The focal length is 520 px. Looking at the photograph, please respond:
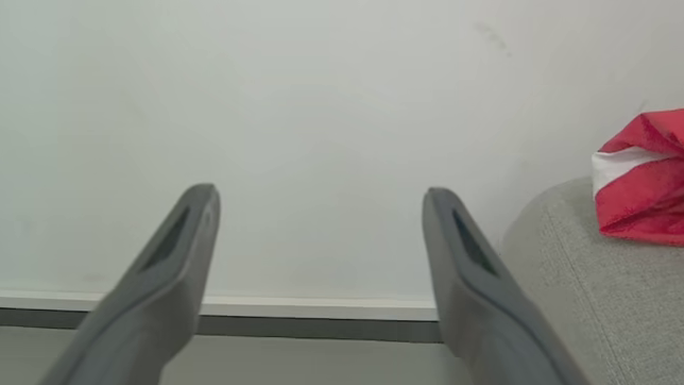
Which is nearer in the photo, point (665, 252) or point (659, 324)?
point (659, 324)

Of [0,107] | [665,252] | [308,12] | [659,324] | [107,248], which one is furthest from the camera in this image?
[107,248]

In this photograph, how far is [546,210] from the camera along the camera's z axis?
0.458 meters

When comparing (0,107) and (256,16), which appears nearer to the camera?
(256,16)

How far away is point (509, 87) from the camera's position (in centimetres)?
57.2

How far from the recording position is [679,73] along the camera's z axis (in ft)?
1.797

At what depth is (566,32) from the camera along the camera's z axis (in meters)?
0.539

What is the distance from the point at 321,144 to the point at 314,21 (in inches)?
5.73

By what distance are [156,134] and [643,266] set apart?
21.17 inches

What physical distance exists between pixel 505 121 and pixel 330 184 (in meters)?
0.222

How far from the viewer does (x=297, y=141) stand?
627 mm

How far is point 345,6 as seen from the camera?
21.48 inches

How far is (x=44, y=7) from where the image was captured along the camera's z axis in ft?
1.881

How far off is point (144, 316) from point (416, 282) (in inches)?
25.85

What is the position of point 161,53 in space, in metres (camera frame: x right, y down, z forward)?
(-0.212, -0.162, 0.588)

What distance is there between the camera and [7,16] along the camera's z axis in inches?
22.87

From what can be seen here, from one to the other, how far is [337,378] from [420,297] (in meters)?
0.158

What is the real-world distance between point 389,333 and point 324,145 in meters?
0.306

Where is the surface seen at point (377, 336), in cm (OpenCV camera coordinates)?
(4.8, 20.9, 76.2)

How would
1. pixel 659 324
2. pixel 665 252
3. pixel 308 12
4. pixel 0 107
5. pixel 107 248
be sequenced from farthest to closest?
pixel 107 248, pixel 0 107, pixel 308 12, pixel 665 252, pixel 659 324

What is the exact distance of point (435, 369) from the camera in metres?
0.721

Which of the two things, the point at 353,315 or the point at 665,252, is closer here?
the point at 665,252

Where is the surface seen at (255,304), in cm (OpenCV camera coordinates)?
(-12.8, 16.1, 74.7)
